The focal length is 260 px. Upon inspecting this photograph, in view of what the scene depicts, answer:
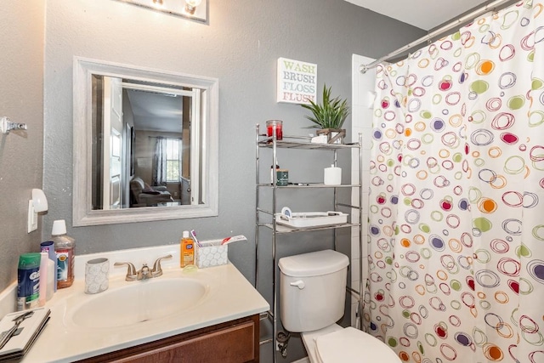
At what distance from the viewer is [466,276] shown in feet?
4.15

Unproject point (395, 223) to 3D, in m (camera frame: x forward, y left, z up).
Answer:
(1.56, -0.74, -0.25)

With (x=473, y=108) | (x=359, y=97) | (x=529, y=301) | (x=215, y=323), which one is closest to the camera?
(x=215, y=323)

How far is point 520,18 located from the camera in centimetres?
105

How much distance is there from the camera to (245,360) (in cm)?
89

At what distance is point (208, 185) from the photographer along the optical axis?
133cm

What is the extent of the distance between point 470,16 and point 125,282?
1.92 m

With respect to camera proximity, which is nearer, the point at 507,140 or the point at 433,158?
the point at 507,140

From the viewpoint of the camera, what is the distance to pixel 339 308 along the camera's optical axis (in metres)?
1.48

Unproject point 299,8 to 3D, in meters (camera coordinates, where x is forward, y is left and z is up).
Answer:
(1.58, -0.17, 1.06)

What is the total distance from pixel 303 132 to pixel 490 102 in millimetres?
896

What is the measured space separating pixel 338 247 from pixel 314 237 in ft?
0.66

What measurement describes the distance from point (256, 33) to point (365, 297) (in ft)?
5.99

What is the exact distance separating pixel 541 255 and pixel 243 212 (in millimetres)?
1252

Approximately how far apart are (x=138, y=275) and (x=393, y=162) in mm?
1504

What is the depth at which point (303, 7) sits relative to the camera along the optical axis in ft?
5.23

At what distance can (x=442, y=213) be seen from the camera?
1347 mm

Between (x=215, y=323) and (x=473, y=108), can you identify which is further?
(x=473, y=108)

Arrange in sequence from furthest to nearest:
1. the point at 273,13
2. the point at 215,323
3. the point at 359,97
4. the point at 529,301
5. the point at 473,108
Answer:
the point at 359,97 → the point at 273,13 → the point at 473,108 → the point at 529,301 → the point at 215,323

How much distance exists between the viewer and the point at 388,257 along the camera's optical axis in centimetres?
166

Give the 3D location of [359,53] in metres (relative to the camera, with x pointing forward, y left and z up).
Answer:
(1.80, -0.61, 0.88)

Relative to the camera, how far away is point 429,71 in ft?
4.60
